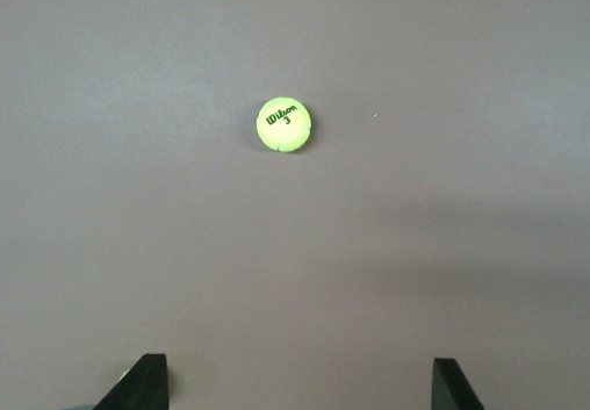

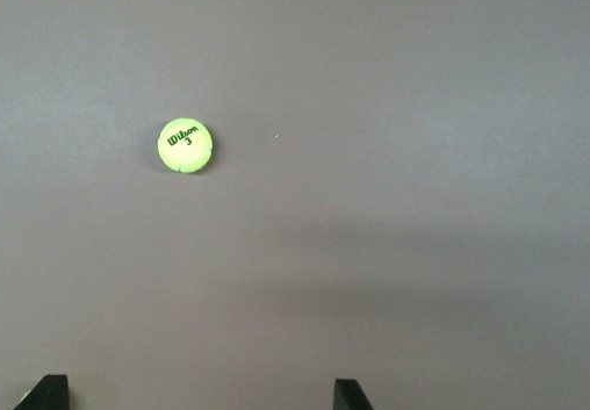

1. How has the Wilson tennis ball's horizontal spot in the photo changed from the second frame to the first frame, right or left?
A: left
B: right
B
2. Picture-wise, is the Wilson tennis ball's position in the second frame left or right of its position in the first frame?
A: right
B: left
B
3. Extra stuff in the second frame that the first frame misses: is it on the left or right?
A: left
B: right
B
